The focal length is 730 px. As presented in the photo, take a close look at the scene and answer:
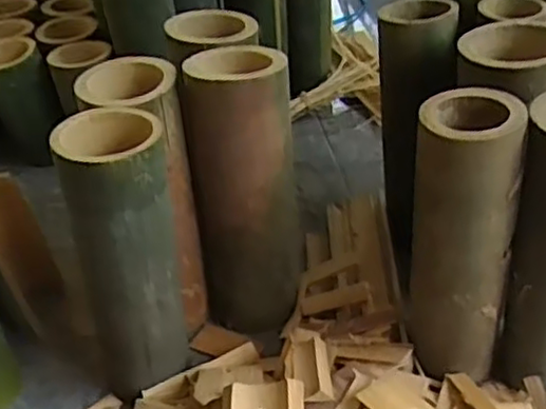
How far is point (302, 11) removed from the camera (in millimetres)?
1067

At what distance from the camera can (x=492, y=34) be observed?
26.80 inches

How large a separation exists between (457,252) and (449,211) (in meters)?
0.04

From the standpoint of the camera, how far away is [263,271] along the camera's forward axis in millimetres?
712

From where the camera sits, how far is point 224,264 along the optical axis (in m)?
0.73

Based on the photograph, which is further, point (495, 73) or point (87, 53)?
point (87, 53)

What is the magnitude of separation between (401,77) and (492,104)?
0.19 m

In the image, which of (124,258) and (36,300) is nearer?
(124,258)

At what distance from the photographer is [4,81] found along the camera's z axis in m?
0.99

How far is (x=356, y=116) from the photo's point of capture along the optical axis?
1139 mm

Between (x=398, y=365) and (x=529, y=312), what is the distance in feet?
0.41

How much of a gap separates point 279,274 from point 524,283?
237 mm

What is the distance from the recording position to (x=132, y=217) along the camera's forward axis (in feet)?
1.88

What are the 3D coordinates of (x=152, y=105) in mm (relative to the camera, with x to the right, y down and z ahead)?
(-102, -84, 622)

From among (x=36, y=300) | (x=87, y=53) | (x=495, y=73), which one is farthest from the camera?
(x=87, y=53)

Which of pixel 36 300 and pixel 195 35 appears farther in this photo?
pixel 36 300

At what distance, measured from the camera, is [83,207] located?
1.881 ft

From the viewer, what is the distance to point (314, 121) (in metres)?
1.11

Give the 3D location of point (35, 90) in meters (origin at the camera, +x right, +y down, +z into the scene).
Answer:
(-0.323, -0.156, 0.999)

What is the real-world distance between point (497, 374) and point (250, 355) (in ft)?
0.79

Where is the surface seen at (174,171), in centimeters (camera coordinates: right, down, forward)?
(-8.9, -3.0, 66.6)

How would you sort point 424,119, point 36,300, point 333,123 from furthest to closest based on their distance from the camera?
point 333,123, point 36,300, point 424,119

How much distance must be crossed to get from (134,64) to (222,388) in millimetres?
305
